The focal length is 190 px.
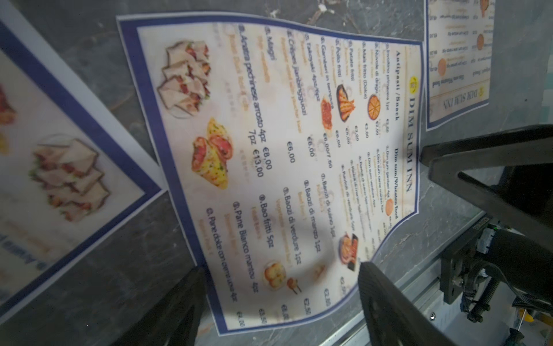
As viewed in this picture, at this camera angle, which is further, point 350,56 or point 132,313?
point 350,56

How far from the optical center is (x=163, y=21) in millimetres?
76

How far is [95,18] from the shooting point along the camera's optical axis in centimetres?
6.7

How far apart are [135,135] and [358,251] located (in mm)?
161

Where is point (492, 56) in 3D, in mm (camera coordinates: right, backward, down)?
(254, -229, -124)

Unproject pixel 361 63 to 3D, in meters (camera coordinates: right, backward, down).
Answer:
(0.055, -0.129, -0.065)

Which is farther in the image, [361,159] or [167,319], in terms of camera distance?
[361,159]

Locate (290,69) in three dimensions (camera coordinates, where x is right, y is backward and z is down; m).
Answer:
(0.006, -0.104, -0.050)

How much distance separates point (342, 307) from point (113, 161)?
6.92 inches

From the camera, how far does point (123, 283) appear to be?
81 millimetres

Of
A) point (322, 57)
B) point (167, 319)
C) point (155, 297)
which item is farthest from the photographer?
point (322, 57)

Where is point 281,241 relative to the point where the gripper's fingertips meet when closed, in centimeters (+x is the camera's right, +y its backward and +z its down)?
(0.1, -2.1, -0.9)

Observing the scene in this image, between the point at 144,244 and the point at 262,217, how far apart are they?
0.055 meters

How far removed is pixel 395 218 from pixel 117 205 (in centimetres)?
19.6

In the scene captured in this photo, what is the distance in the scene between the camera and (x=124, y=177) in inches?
2.99

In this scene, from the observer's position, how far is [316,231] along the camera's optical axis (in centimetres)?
12.9

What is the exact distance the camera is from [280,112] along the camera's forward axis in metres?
0.105

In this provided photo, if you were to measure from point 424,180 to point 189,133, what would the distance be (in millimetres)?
211

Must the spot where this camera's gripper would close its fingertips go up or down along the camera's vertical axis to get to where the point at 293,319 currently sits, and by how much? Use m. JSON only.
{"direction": "down", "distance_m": 0.045}

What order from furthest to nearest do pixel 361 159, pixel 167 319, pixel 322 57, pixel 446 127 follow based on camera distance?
pixel 446 127
pixel 361 159
pixel 322 57
pixel 167 319

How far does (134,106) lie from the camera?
0.075m

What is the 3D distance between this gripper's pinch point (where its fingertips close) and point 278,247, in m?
0.022

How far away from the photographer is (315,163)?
12.1 cm

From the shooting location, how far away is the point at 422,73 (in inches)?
6.44

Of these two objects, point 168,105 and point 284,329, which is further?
point 284,329

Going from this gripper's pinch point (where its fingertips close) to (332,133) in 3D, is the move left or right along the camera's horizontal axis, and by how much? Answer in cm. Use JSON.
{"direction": "right", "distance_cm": 3.4}
